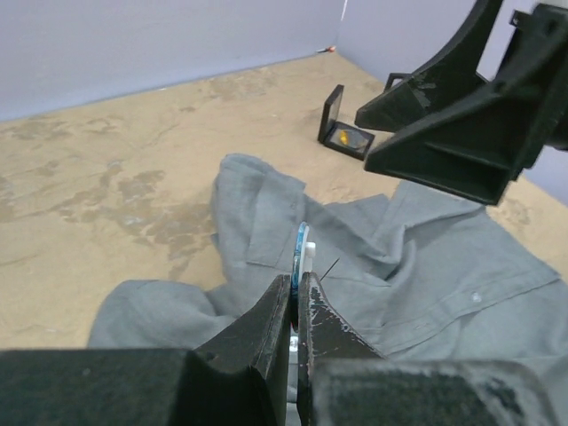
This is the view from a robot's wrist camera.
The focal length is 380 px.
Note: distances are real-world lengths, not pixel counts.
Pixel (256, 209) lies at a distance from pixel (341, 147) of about 31 cm.
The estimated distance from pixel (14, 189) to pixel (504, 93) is 50 cm.
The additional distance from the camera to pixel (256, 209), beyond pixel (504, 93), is 14 cm.
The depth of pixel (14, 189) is 46 cm.
